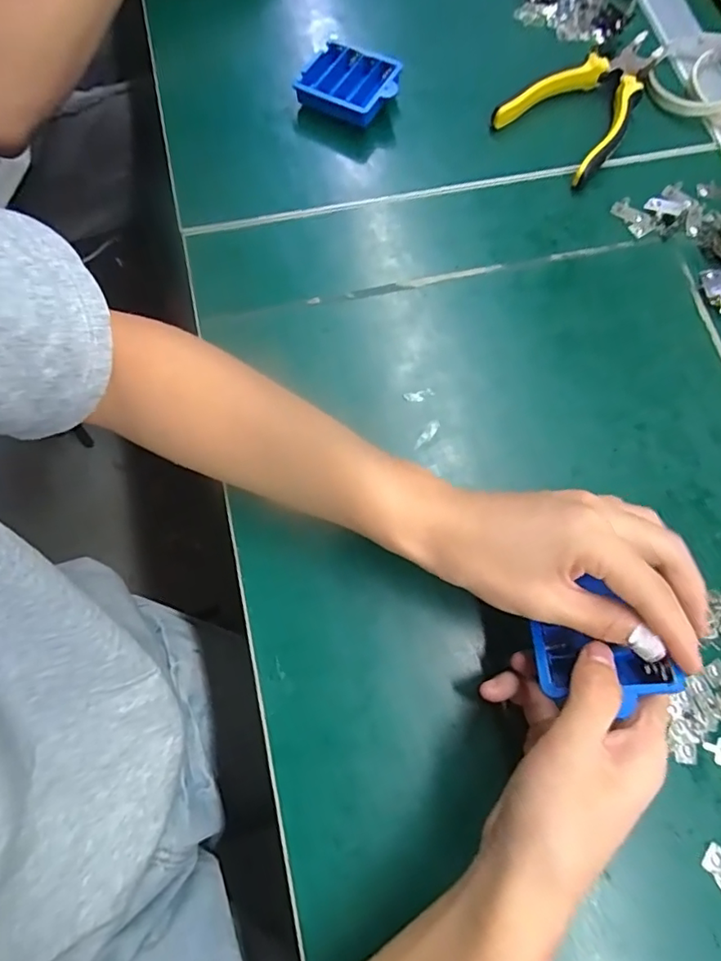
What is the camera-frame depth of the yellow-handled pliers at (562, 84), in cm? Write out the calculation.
Edge pixels: (492, 129), (646, 32)
Real size across the view ≈ 15.3 cm
Size in the image = sqrt((646 - 492)^2 + (129 - 32)^2) = 182 px
Focal length ≈ 540 px
Depth = focal length * real size / size in the image = 540 * 15.3 / 182 = 45.4 cm
